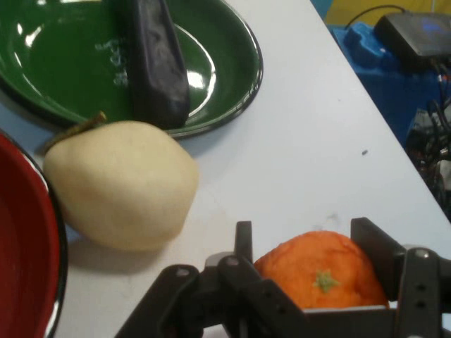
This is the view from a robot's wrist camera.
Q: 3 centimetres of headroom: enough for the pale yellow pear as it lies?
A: No.
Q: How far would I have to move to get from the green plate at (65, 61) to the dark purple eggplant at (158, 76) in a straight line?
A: Around 9.1 centimetres.
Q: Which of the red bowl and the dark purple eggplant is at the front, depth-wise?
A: The red bowl.
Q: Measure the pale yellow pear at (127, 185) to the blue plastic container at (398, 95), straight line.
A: Around 88.9 centimetres.
